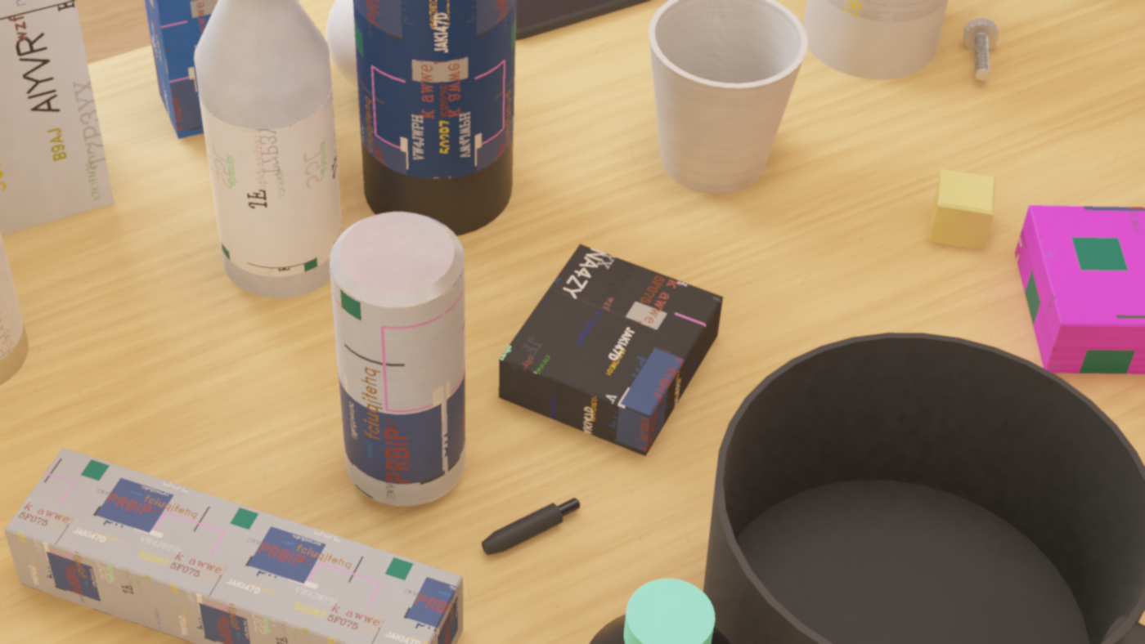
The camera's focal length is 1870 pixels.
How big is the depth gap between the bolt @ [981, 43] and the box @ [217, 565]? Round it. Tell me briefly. 0.29 m, approximately.
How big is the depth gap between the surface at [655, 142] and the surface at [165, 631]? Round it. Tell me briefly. 0.22 m, approximately.
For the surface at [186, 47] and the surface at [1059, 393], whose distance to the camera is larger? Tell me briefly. The surface at [186, 47] is more distant.
